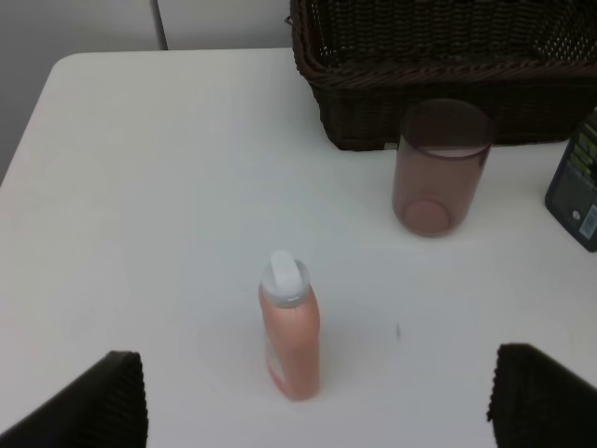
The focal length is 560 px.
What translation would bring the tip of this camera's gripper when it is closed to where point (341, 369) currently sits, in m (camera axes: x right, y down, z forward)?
(0.023, 0.069, 0.273)

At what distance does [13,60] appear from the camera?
68.3cm

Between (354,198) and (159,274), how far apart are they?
0.18 m

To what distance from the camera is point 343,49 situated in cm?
61.3

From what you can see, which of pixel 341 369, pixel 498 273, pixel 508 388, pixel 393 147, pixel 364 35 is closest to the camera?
pixel 508 388

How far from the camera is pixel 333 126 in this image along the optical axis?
0.52 m

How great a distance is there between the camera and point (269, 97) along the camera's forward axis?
597mm

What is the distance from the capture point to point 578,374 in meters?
0.39

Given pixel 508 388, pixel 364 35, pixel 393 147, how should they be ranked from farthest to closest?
pixel 364 35 → pixel 393 147 → pixel 508 388

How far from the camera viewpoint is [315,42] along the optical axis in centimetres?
55.5

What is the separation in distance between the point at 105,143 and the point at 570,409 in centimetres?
53.0

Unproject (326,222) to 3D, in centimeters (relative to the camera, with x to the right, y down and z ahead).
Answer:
(2.0, -0.4, 48.5)

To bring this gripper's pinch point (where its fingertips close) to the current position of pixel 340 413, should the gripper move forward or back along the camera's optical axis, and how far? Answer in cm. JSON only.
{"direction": "forward", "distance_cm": 25.3}

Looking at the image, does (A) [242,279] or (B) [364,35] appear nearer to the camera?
(A) [242,279]

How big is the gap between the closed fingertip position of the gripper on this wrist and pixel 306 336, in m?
0.20

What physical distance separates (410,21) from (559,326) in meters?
0.35

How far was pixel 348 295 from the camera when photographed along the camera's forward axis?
0.44m

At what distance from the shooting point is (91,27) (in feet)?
2.15

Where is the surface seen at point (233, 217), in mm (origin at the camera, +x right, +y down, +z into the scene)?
(-61, -9, 491)

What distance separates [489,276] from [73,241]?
0.34 m

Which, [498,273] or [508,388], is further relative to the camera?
[498,273]

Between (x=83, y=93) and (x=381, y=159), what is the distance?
0.32m

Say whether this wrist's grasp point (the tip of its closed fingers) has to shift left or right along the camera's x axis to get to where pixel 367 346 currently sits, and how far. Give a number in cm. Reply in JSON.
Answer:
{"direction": "right", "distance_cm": 4.3}

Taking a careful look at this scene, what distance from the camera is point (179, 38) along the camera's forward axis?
674 mm

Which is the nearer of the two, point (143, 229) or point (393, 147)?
point (143, 229)

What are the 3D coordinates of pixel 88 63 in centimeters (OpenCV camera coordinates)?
(-24.1, -18.3, 63.9)

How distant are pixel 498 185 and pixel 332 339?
0.22 metres
